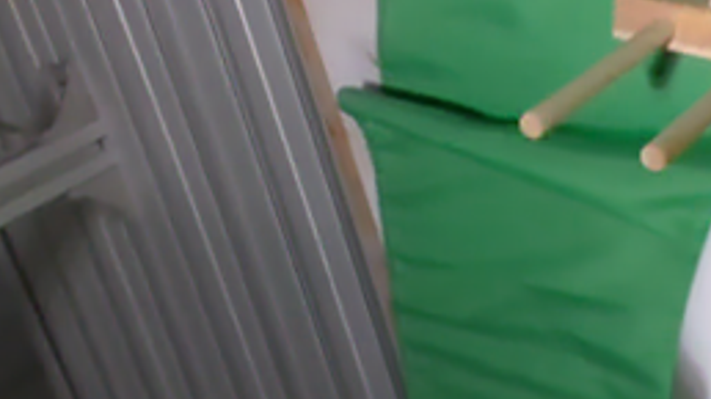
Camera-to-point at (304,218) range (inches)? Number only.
26
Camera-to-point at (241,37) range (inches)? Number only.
25
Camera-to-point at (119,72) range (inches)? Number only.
28
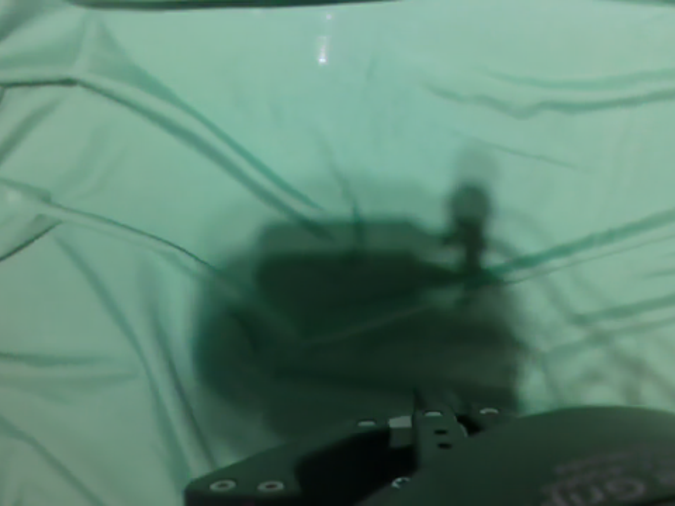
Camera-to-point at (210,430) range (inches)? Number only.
17
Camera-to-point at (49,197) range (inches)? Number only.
16
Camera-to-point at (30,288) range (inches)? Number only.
16
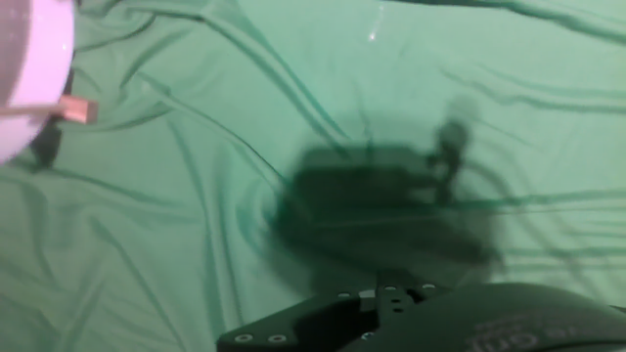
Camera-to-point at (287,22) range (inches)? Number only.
15
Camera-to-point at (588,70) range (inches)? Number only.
15
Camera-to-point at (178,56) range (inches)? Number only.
16
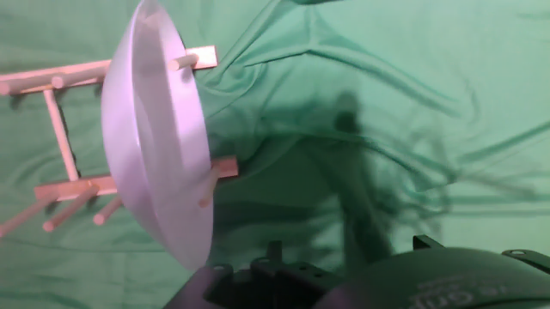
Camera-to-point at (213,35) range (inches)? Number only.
15
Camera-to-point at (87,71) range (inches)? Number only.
13
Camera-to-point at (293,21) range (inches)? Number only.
15
